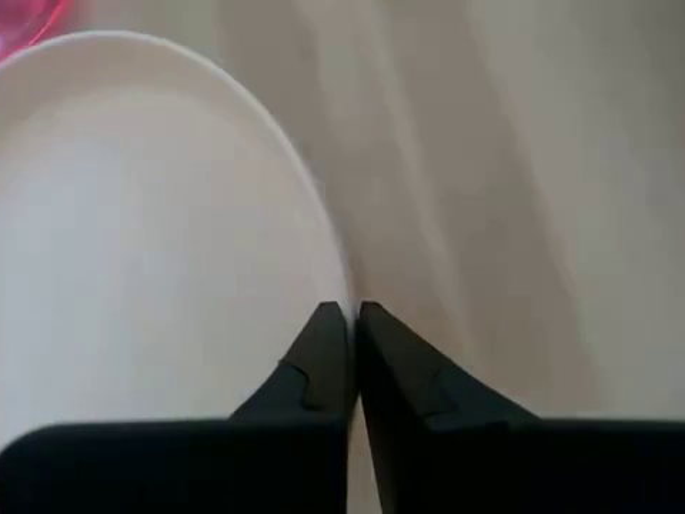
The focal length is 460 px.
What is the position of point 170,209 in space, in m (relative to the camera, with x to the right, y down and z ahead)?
(-0.058, -0.016, 0.151)

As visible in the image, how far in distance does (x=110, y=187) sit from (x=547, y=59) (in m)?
0.218

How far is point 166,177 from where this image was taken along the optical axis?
0.152m

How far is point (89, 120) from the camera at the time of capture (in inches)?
6.43

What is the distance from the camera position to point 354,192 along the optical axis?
25.2 centimetres

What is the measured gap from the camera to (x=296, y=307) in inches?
5.18

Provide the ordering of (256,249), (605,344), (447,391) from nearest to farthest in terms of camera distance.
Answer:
(447,391), (256,249), (605,344)

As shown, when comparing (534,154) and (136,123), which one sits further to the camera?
(534,154)

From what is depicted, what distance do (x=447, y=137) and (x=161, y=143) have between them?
0.151m

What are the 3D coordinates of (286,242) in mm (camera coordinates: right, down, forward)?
(-17, -4, 137)

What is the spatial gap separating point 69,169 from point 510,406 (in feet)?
0.558

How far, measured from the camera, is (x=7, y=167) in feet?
0.578

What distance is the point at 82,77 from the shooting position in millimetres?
163

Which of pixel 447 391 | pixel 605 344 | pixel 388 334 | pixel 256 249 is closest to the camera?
pixel 447 391

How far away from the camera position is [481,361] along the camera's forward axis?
23.1 cm

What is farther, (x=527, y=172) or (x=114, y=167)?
(x=527, y=172)

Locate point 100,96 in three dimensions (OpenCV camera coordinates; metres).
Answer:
(-0.088, -0.059, 0.162)

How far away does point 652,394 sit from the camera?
217 mm

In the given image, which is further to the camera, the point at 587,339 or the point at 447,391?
the point at 587,339

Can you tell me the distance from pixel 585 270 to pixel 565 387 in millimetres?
55

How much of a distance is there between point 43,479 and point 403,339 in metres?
0.063

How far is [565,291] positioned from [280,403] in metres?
0.201

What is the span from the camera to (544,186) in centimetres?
23.6
